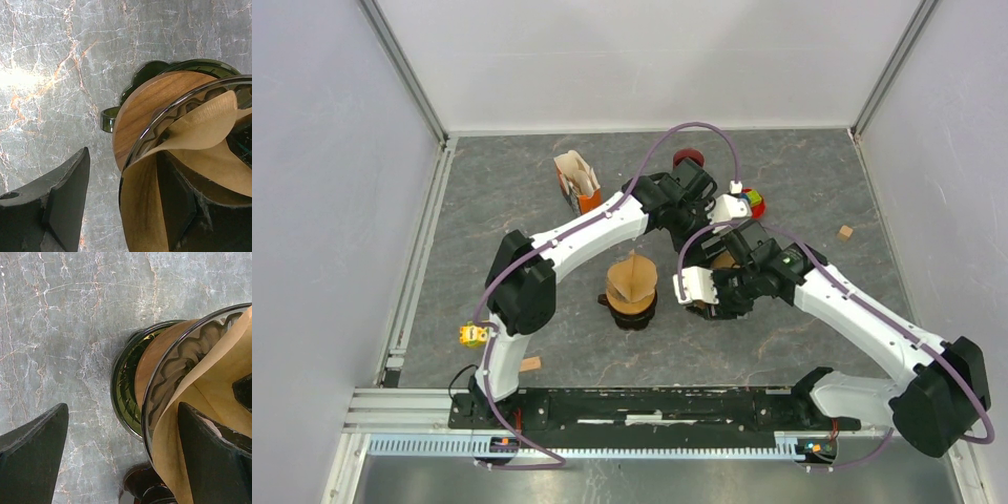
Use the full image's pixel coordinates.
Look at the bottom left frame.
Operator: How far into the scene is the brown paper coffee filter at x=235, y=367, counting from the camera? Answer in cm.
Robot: Around 13.4 cm.
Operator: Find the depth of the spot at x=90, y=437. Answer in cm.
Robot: Around 27.3 cm.
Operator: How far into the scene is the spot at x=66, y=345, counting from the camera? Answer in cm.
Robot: Around 24.8 cm.
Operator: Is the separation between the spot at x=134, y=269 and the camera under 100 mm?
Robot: No.
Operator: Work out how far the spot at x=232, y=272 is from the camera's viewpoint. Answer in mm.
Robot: Around 247 mm.
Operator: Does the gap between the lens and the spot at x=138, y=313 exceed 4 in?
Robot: Yes.
